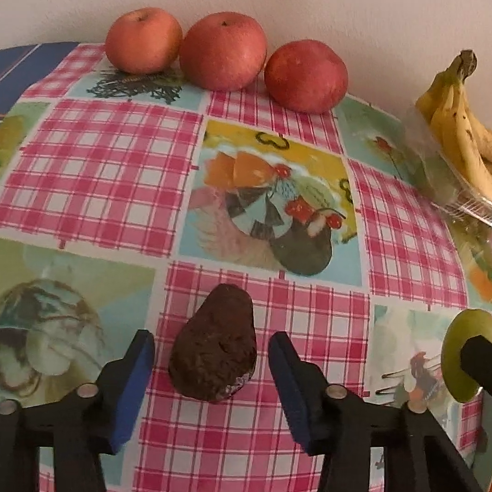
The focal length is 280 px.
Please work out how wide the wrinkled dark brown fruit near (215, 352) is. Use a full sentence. A gripper closing on the wrinkled dark brown fruit near (215, 352) needs an opening of about 3.3 cm.
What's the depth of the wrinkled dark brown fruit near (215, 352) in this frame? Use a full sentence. The depth of the wrinkled dark brown fruit near (215, 352) is 10.7 cm.
